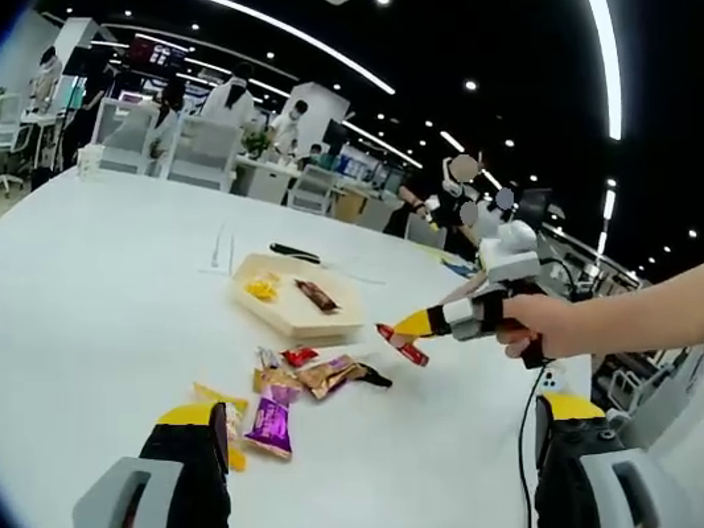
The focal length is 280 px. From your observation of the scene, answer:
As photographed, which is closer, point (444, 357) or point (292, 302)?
point (292, 302)

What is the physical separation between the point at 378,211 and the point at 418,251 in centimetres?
377.1

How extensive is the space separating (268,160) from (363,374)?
338.5 centimetres

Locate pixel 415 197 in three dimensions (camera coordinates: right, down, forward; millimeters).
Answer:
(364, -390, 1567)

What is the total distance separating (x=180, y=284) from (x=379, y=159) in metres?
5.602

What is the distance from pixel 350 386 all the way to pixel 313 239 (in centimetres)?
56.4

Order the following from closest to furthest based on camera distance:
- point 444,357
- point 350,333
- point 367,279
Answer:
point 350,333 → point 444,357 → point 367,279

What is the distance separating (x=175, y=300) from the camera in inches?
11.96

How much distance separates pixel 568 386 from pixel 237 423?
73.9cm

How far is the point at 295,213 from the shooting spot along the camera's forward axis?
1.062 metres

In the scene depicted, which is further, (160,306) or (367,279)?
(367,279)

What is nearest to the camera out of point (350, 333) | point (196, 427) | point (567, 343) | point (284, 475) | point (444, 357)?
point (196, 427)

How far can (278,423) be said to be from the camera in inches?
7.83

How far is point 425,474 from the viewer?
0.675 feet

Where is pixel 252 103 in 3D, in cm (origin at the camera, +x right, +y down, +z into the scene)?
(-86.8, -135.5, 199.2)

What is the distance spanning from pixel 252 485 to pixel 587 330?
0.331 m

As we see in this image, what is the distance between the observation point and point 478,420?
30.8cm

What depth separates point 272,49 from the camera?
13.127ft

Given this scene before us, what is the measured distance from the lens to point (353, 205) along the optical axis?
4.847m

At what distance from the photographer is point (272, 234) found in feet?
2.326

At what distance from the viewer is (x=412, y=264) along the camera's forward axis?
1.027m

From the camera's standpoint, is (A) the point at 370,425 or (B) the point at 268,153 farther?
(B) the point at 268,153

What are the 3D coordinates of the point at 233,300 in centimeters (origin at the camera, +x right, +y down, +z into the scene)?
(-16.8, 5.0, 36.6)
